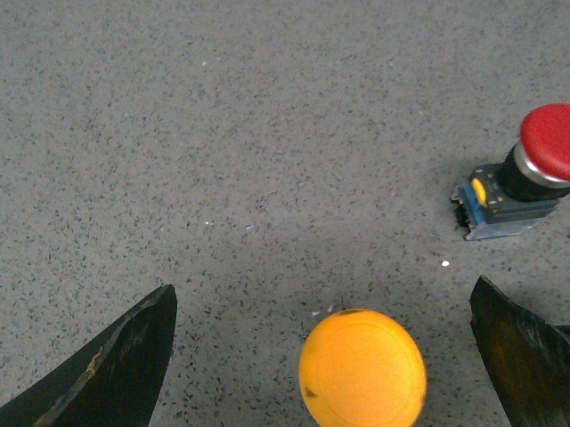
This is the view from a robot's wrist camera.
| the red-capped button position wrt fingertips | right 9.5 centimetres, up 2.5 centimetres, forward 5.9 centimetres |
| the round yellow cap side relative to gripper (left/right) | right |
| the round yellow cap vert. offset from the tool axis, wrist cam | down 1.8 centimetres |
